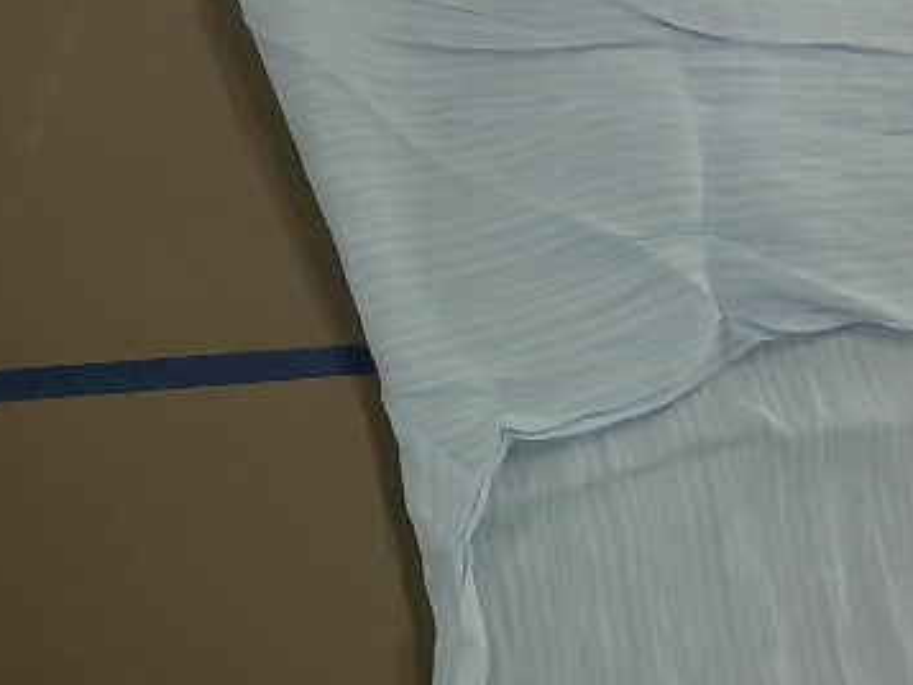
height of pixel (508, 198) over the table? Approx. 0 mm.
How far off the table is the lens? Approx. 352 mm.
